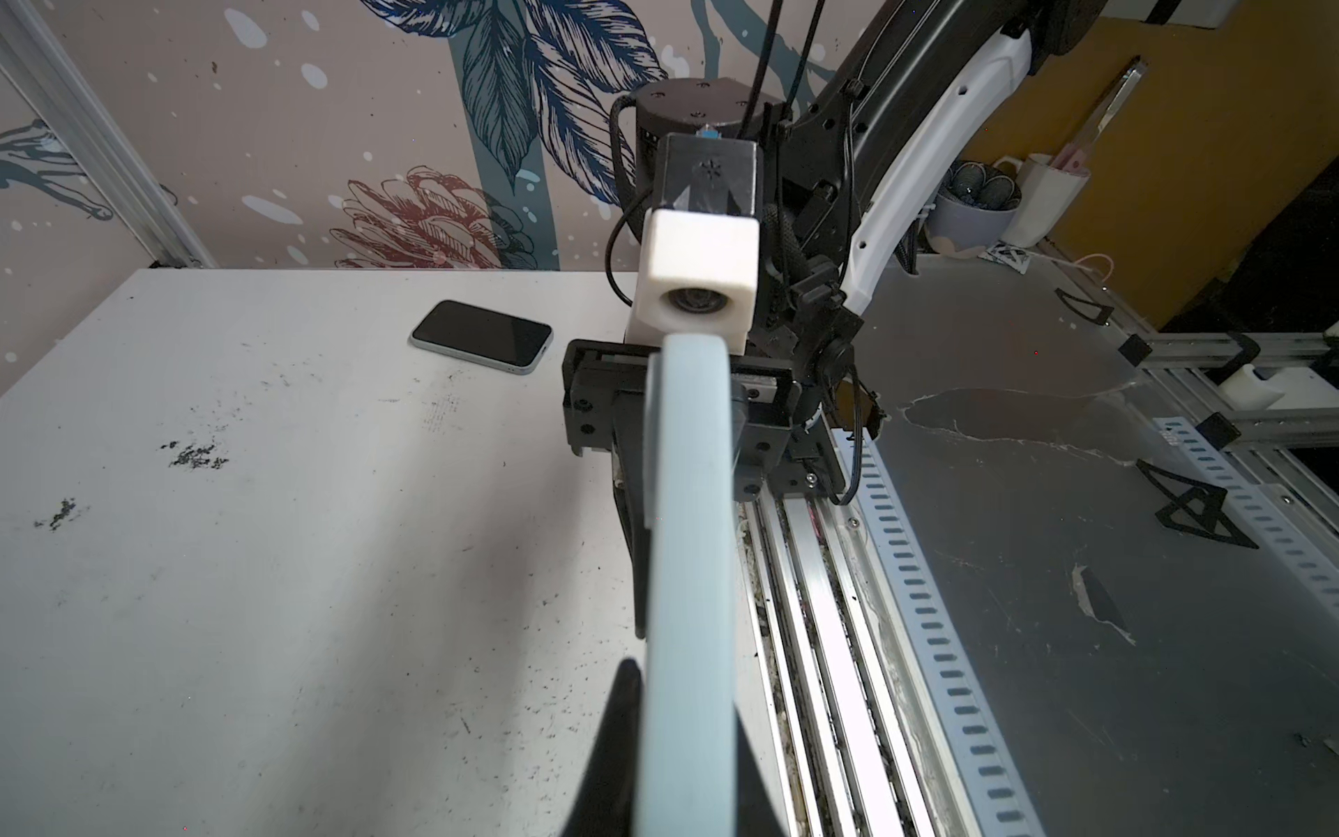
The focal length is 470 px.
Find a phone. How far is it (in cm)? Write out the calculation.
Location: (481, 335)
Edge pixels: (422, 321), (542, 352)
Span in the image = sqrt((542 - 422)^2 + (352 - 321)^2) = 124 px
Real span ≈ 15.0 cm
Depth = focal length * real span / span in the image = 470 * 15.0 / 124 = 56.9 cm
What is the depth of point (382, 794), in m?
0.29
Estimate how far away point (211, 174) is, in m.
0.58
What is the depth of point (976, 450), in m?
0.49
